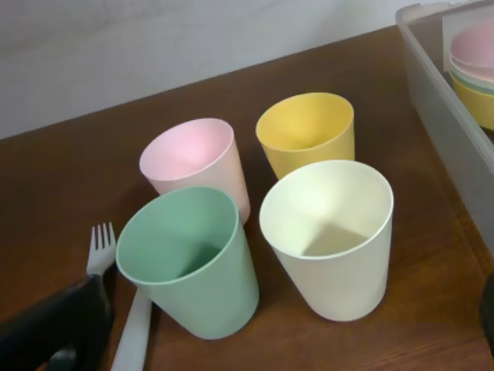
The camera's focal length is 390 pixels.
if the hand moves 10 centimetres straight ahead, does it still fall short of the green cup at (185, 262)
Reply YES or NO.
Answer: YES
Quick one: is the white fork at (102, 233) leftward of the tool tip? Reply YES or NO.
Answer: YES
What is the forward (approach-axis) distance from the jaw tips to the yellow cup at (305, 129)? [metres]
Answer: 0.24 metres
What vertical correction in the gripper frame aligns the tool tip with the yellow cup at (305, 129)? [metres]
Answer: 0.06 metres down
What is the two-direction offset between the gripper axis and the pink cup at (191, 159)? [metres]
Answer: 0.10 metres to the left; 0.08 metres down
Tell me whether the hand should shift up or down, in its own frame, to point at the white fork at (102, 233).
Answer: down
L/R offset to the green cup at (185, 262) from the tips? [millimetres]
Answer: 86 millimetres to the left
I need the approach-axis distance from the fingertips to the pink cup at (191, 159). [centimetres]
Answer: 23 centimetres
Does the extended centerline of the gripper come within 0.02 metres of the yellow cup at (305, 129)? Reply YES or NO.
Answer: NO
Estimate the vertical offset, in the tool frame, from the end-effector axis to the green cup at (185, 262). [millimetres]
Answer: 127 millimetres down
